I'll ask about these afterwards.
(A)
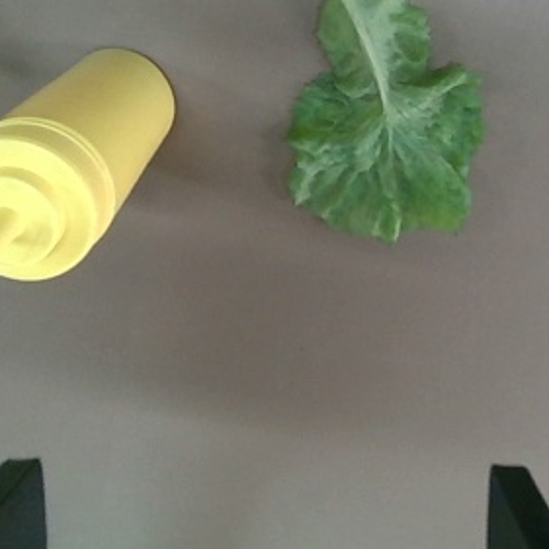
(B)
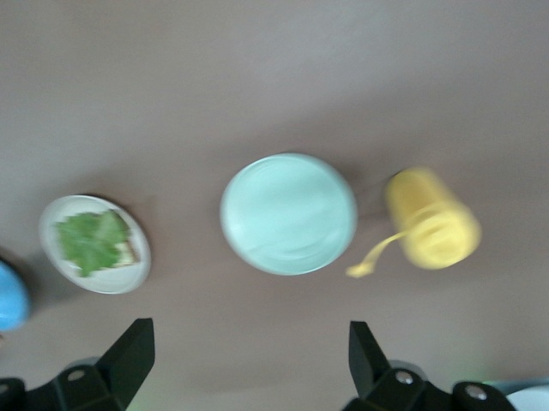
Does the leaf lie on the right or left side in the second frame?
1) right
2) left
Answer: 2) left
